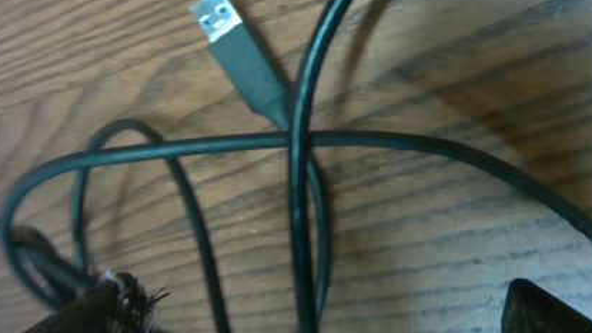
Operator: What's the range from the camera to the surface at (363, 225)? Tell me briefly.
Robot: I'd say 14.5 cm.
Operator: Measure how much further back the surface at (180, 53) is relative to the surface at (377, 220). Tell me briefly.
Robot: Depth difference is 2.3 cm.
Operator: camera to the surface at (181, 79) distance pls
Tell me briefly.
Robot: I'd estimate 16.8 cm.
Operator: How far back from the lens is the surface at (314, 13)? Tell me briefly.
Robot: The depth is 13.7 cm.
